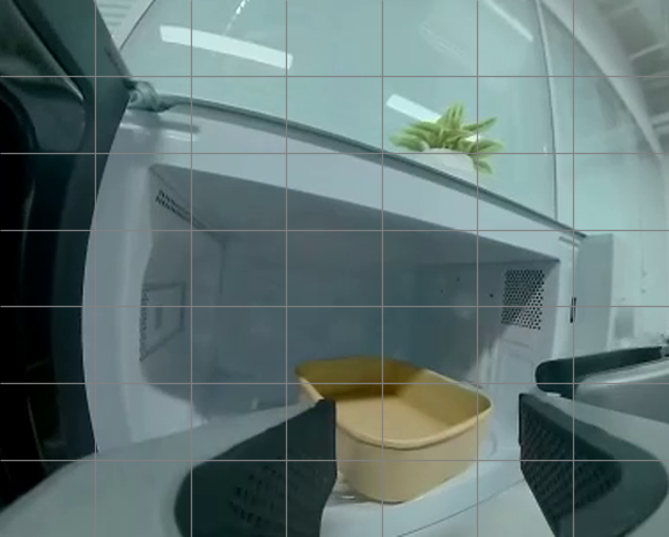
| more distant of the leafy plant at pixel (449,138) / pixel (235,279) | pixel (235,279) |
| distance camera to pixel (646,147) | 102.3 cm |
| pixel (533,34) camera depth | 62.3 cm |
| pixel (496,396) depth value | 21.9 cm |
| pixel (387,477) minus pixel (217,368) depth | -22.7 cm |
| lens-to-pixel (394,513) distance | 13.2 cm |
